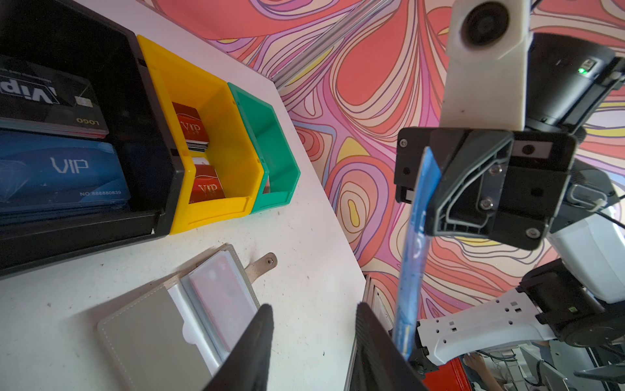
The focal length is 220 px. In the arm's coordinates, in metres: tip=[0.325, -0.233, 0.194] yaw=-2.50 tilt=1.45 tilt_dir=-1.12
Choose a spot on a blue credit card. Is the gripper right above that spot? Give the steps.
Blue credit card: at (428, 177)
Where the gripper would land: (101, 386)
Gap right in the image ≈ -0.005 m, after correcting for the viewing angle (in raw pixels, the point is right of the landing spot)
Gap up in the image ≈ 0.038 m
Image right, in the arm's axes = (cos(yaw), sin(yaw)) = (cos(-2.50), sin(-2.50)) = (-0.801, -0.598)
Image up, in the arm's axes = (-sin(yaw), cos(yaw)) = (0.598, -0.801)
Move = gap right × image right + gap up × image up = -0.005 × (-0.801, -0.598) + 0.038 × (0.598, -0.801) = (0.027, -0.027) m
Goal = tip + move = (0.325, -0.233) + (0.027, -0.027) = (0.352, -0.260) m
Distance to move = √(0.027² + (-0.027)²) = 0.038 m
Lined up (within 0.02 m)? 0.038 ≥ 0.02, so no
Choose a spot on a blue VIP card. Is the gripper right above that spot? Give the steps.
Blue VIP card: at (57, 173)
Where the gripper would land: (101, 386)
Gap right in the image ≈ -0.111 m
Gap up in the image ≈ 0.100 m
Image right, in the arm's axes = (cos(yaw), sin(yaw)) = (cos(-2.50), sin(-2.50)) = (-0.801, -0.598)
Image up, in the arm's axes = (-sin(yaw), cos(yaw)) = (0.598, -0.801)
Move = gap right × image right + gap up × image up = -0.111 × (-0.801, -0.598) + 0.100 × (0.598, -0.801) = (0.149, -0.014) m
Goal = tip + move = (0.325, -0.233) + (0.149, -0.014) = (0.474, -0.247) m
Distance to move = √(0.149² + (-0.014)²) = 0.150 m
Lined up (within 0.02 m)? 0.150 ≥ 0.02, so no
